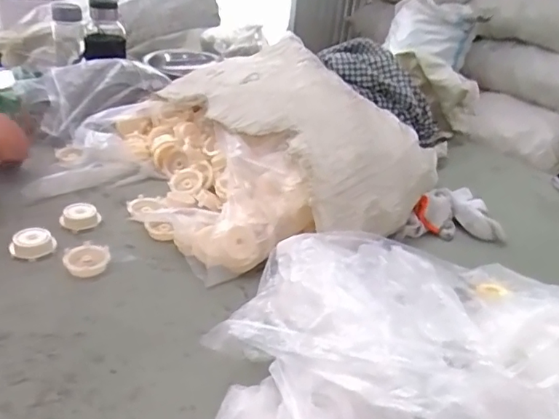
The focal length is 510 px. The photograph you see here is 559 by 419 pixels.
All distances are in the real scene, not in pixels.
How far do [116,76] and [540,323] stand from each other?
0.875 metres

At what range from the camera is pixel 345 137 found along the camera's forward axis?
73.5cm

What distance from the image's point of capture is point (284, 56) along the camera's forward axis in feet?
3.264

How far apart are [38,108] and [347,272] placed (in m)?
0.836

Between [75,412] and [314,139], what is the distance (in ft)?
1.490

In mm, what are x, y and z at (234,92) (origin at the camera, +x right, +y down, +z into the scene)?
(-79, -207, 895)

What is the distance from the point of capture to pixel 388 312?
409 mm

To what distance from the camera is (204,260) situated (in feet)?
2.142

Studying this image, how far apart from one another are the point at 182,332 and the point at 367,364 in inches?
9.76

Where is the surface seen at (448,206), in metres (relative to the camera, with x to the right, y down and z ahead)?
(0.273, -0.004, 0.820)

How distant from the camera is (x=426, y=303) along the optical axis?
0.434 m

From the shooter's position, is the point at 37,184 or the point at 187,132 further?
the point at 187,132

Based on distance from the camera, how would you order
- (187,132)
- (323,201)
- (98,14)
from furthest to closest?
(98,14), (187,132), (323,201)

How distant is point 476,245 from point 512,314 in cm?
31.8

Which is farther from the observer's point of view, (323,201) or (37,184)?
(37,184)

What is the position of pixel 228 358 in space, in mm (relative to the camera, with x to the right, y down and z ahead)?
(-53, 157, 537)

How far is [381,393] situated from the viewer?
14.28 inches

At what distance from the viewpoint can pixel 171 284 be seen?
641mm

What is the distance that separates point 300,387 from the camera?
0.426m

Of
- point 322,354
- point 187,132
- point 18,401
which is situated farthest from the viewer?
point 187,132

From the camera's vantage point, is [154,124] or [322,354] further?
[154,124]

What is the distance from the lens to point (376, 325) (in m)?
0.399

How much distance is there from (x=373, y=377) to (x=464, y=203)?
55.4cm
